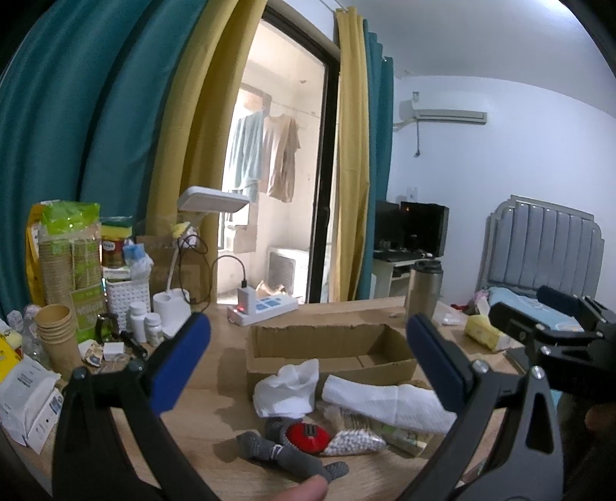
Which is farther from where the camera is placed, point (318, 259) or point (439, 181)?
point (439, 181)

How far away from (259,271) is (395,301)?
2228 mm

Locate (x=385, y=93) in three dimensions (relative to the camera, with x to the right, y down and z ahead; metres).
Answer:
(0.673, -1.317, 1.608)

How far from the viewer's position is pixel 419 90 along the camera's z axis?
1905 millimetres

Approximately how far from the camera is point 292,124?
1.782 metres

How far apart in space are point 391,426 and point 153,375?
0.914ft

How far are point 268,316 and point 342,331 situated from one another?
0.221 meters

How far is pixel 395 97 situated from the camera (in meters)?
2.099

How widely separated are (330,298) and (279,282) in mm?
1479

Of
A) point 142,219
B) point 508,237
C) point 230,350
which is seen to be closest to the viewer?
point 230,350

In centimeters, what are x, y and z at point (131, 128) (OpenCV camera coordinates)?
(-50.2, -34.4, 47.1)

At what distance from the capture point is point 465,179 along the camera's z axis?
1.819 meters

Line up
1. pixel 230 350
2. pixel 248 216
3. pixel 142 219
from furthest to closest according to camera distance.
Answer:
pixel 248 216
pixel 142 219
pixel 230 350

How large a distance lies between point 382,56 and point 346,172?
1.588 metres

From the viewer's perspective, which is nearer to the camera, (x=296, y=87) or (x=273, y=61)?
(x=273, y=61)

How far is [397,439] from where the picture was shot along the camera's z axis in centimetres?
19.9

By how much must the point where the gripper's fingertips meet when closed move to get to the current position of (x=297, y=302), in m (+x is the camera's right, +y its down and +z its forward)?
(-0.026, 0.113, 0.510)

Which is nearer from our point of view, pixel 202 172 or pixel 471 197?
pixel 202 172

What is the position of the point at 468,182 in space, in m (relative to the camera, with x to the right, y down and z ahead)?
(1.546, -0.628, 1.803)

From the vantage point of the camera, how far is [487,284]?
1.708 meters

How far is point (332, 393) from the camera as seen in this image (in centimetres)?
26.1

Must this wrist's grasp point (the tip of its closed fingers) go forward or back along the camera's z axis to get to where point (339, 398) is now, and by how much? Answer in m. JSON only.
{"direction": "forward", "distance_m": 0.123}

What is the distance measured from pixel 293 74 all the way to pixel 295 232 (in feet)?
5.530

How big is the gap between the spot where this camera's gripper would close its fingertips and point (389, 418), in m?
0.212

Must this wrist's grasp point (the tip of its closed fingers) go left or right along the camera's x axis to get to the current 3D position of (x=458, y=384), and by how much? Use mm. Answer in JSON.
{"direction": "right", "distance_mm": 53}

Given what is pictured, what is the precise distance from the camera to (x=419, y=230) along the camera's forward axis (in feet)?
6.205

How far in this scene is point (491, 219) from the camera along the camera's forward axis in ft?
5.480
